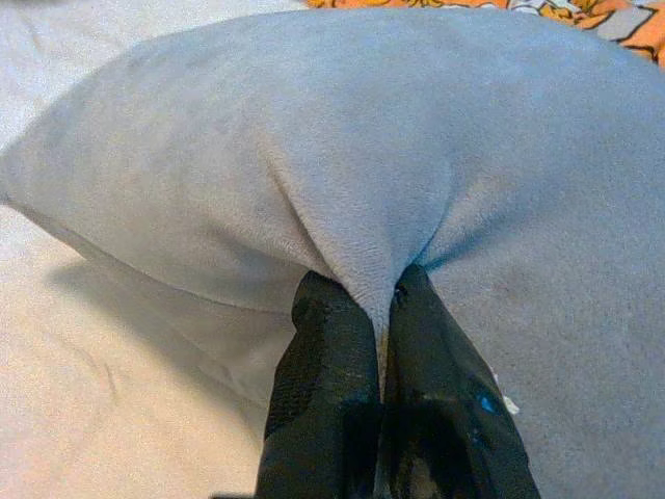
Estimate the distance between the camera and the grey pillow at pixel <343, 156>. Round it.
0.09 m

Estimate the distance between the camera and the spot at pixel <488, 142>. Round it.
0.11 m

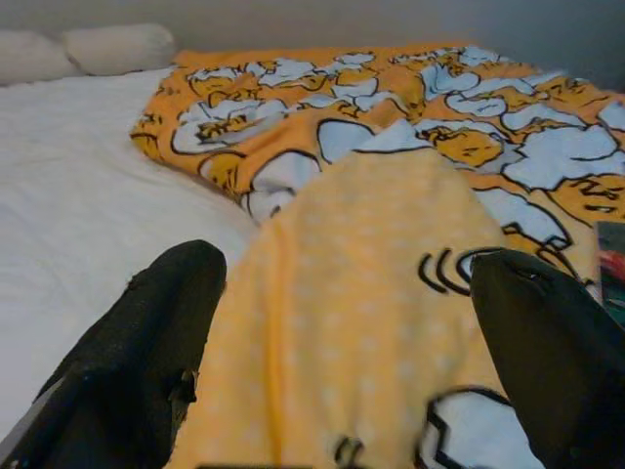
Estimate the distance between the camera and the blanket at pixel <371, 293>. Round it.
0.28 m

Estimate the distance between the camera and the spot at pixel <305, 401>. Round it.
0.23 m

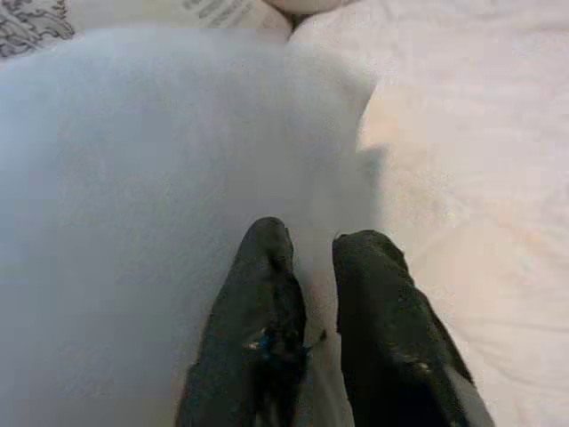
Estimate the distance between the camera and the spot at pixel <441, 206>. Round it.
0.29 m

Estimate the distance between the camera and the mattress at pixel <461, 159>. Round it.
0.32 m

